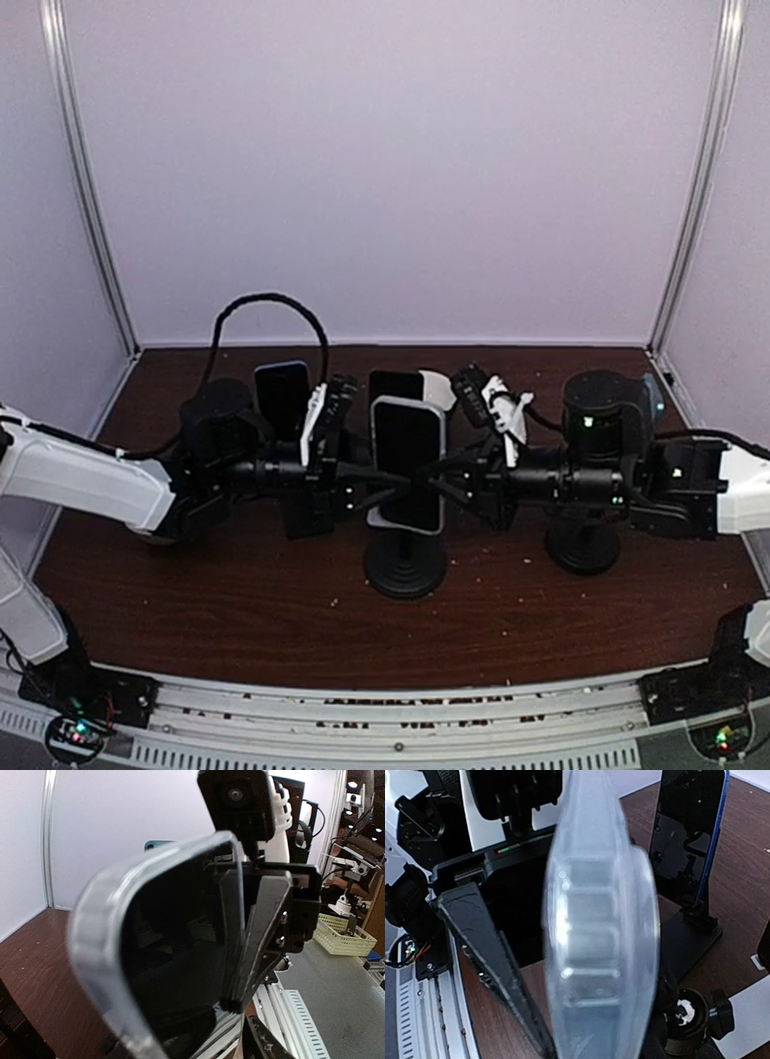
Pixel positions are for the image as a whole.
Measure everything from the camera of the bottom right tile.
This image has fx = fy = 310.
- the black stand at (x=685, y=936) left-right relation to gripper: right
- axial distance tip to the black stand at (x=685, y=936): 26.7 centimetres
